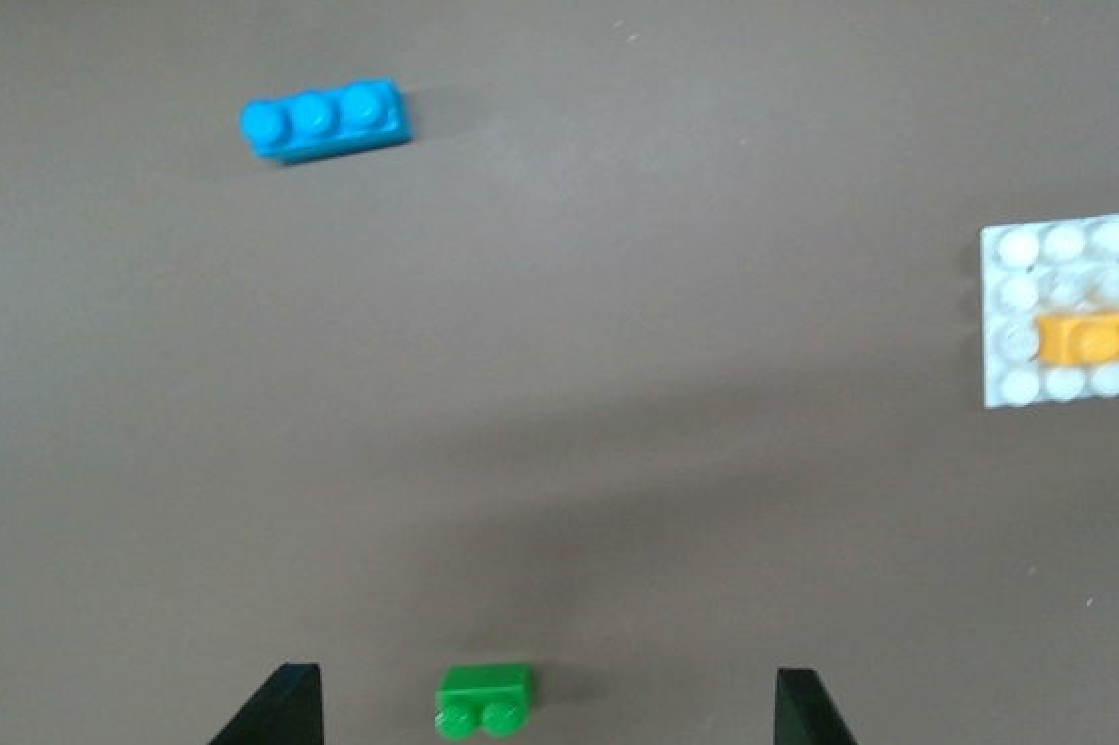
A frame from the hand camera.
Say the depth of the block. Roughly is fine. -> ~500 millimeters.
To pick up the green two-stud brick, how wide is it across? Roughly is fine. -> ~70 millimeters.
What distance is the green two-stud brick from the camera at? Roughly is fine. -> ~556 millimeters.
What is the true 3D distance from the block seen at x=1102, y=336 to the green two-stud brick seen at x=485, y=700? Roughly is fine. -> ~489 millimeters.
